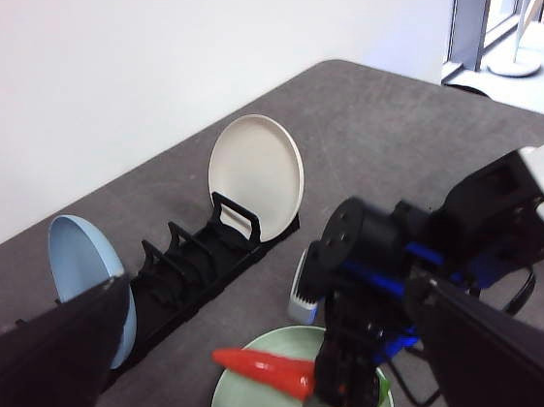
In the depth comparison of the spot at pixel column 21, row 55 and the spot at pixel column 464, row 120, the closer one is the spot at pixel column 21, row 55.
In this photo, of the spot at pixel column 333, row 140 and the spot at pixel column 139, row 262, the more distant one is the spot at pixel column 333, row 140.
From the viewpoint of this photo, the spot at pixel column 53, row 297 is 69.4 centimeters away.
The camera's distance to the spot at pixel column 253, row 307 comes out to 63.2 centimeters.
